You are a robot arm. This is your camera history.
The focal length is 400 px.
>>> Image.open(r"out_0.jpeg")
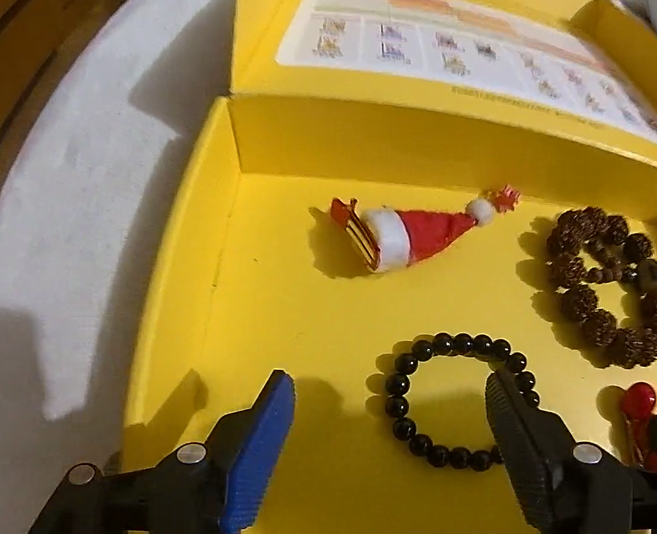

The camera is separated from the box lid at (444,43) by 21.8 centimeters.
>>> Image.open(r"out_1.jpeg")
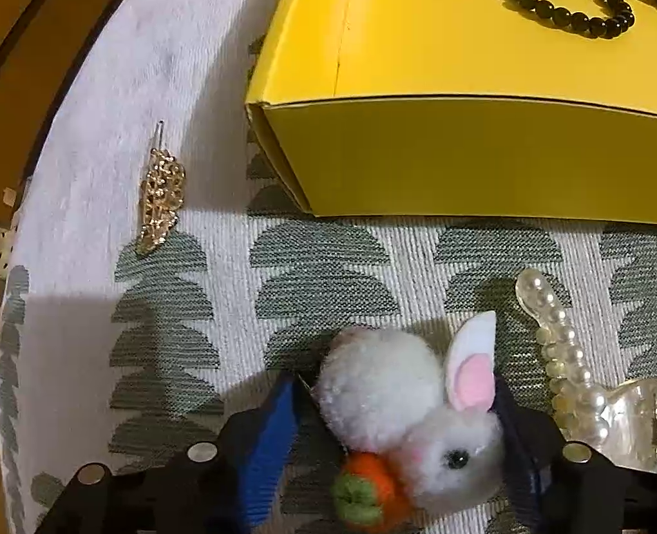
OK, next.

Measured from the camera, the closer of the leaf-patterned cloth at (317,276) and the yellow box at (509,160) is the yellow box.
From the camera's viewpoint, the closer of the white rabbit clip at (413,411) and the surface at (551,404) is the white rabbit clip at (413,411).
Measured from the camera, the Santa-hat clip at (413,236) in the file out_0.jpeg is 17.3 centimeters away.
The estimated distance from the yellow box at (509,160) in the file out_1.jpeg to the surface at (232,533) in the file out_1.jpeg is 10.7 centimeters.
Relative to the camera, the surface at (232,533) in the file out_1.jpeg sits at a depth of 6.5 centimeters.
